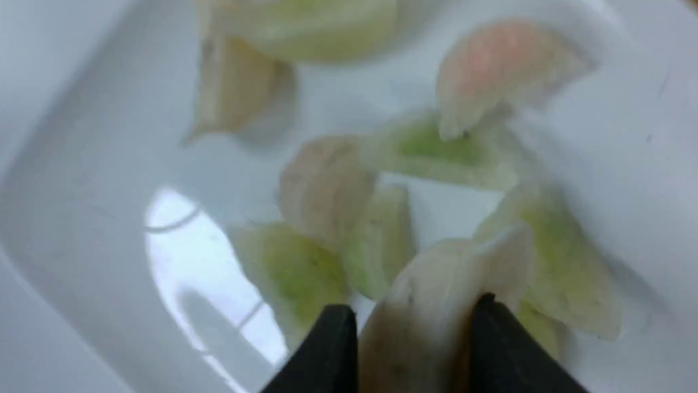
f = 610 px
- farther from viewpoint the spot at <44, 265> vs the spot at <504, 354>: The spot at <44, 265>
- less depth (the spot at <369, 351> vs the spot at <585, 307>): The spot at <369, 351>
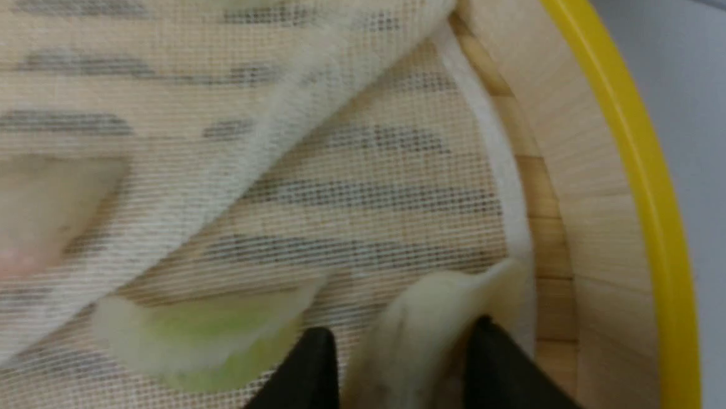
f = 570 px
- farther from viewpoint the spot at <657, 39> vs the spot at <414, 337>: The spot at <657, 39>
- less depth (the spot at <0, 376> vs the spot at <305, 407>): The spot at <305, 407>
